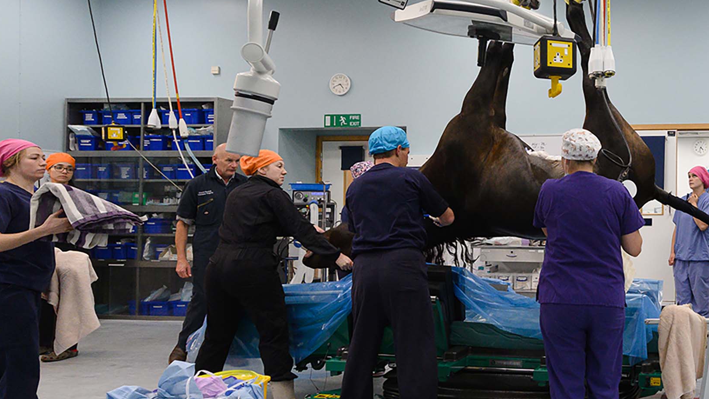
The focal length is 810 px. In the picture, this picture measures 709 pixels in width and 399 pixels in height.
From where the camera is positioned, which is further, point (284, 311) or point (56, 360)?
point (56, 360)

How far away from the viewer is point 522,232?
4.07 m

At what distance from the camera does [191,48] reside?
30.7ft

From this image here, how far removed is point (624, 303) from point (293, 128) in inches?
249

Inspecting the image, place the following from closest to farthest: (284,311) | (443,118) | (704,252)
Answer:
1. (284,311)
2. (704,252)
3. (443,118)

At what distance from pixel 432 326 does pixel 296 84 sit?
5.97 meters

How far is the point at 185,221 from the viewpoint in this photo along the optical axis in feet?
18.4

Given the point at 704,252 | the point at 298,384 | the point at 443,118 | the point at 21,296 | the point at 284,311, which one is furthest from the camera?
the point at 443,118

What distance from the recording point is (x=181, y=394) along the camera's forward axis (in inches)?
115

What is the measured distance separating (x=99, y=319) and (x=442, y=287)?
5.50 metres

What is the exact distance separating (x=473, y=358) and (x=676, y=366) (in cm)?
98

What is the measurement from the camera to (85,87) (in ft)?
30.7

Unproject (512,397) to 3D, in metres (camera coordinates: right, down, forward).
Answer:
(0.83, 1.04, 4.23)

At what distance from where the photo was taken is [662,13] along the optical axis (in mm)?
8339

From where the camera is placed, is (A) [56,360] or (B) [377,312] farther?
(A) [56,360]

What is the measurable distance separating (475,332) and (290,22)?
19.2 ft

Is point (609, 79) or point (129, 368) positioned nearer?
point (129, 368)

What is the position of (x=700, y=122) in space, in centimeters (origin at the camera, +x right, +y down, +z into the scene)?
(354, -79, 821)

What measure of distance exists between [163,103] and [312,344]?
521cm

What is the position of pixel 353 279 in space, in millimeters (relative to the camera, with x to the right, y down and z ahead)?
(-6, 370, 3746)

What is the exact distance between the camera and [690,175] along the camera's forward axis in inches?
299

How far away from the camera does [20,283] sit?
3352 millimetres

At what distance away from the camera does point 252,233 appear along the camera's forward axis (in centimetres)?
422
